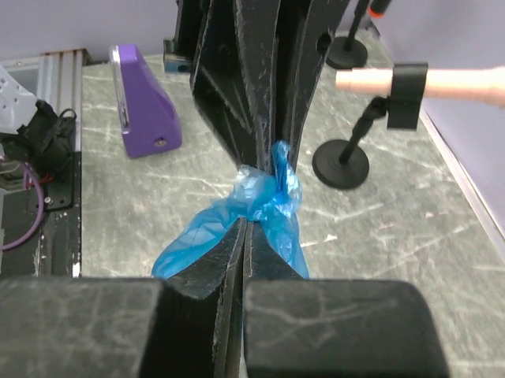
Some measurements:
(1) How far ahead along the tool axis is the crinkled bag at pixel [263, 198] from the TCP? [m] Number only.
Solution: 0.006
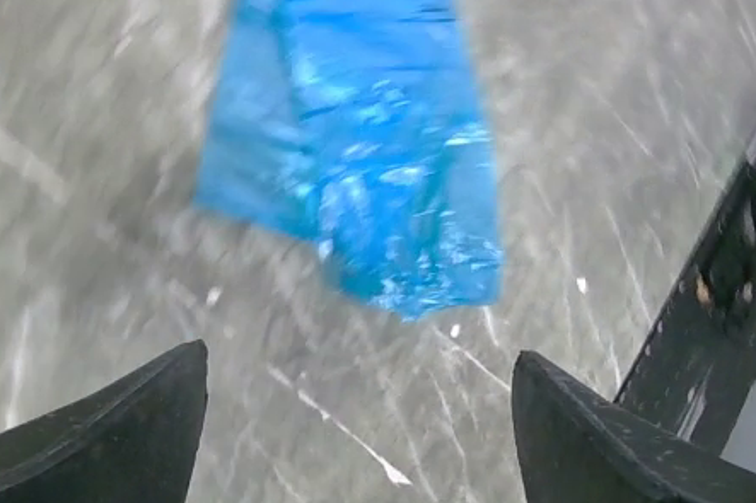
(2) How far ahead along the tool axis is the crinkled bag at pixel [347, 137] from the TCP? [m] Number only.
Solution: 0.203
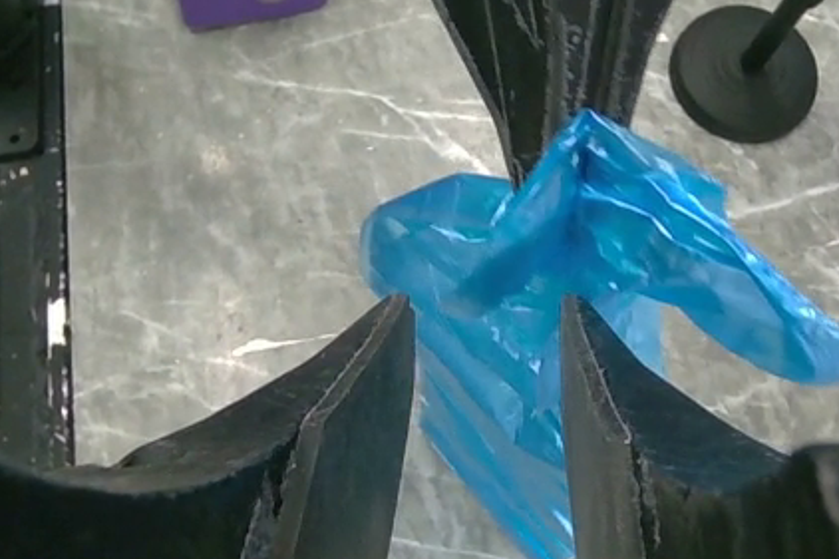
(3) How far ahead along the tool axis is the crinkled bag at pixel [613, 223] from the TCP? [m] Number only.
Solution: 0.009
